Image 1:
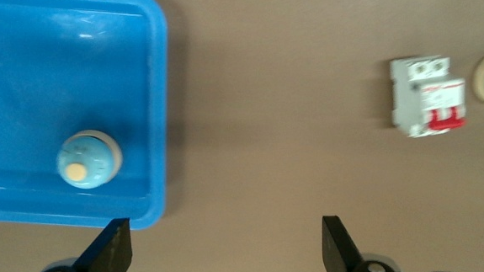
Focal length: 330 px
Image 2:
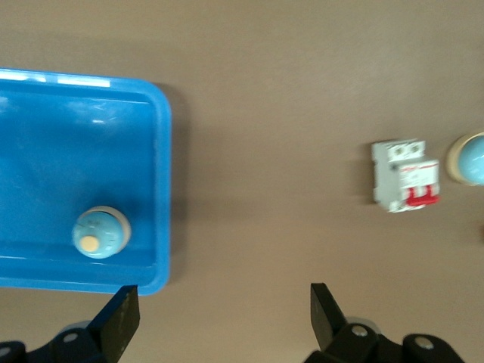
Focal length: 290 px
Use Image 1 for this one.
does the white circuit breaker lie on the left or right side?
Right
